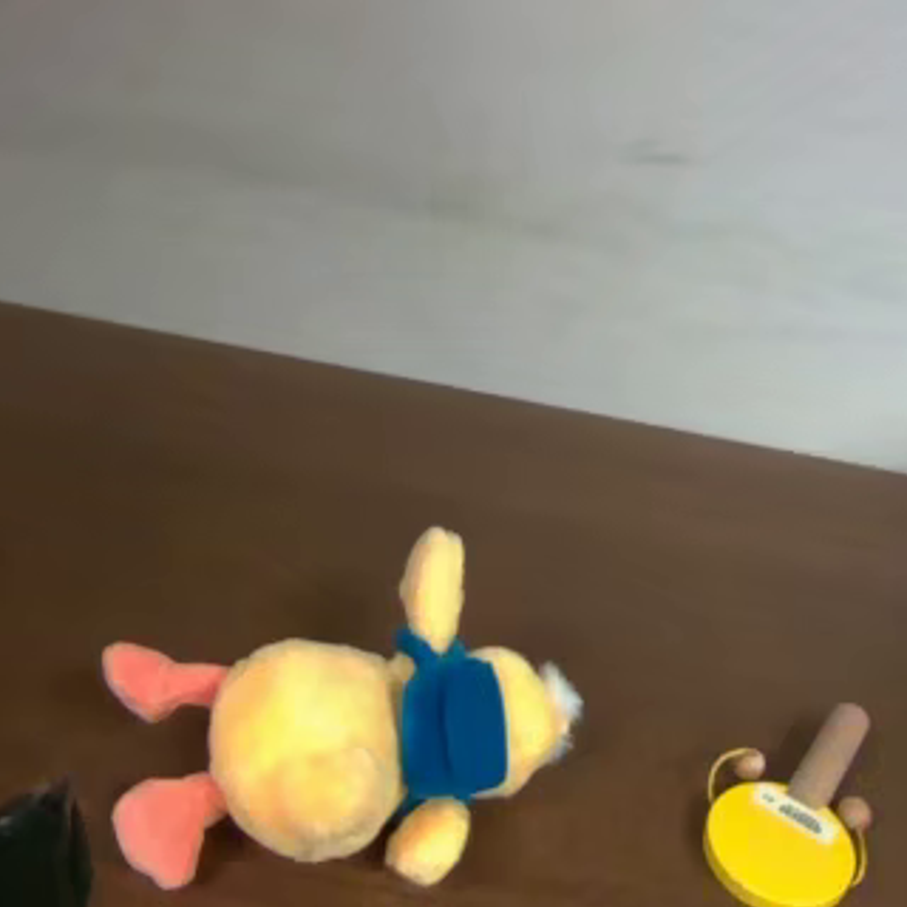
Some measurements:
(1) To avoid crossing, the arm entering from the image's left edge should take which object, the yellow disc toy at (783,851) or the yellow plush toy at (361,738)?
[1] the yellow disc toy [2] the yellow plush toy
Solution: [2] the yellow plush toy
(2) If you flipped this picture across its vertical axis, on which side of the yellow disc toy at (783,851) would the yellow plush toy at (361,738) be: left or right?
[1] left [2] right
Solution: [2] right
